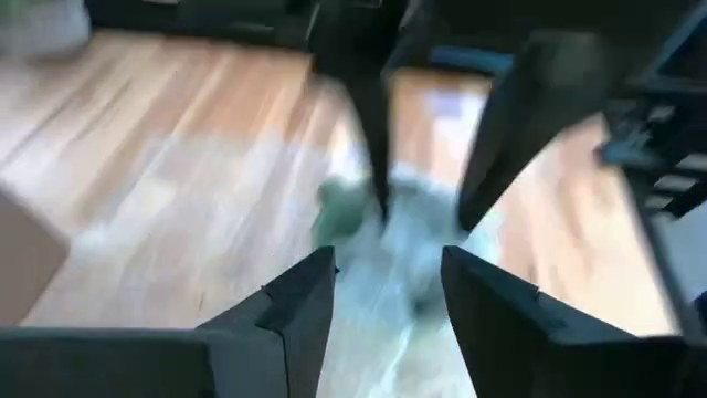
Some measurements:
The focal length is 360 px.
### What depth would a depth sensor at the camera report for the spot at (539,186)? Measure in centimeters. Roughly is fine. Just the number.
34

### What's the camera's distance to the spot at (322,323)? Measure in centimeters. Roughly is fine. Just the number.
8

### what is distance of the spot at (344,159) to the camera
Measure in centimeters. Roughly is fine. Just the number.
34

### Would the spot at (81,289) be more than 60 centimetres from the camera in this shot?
No.

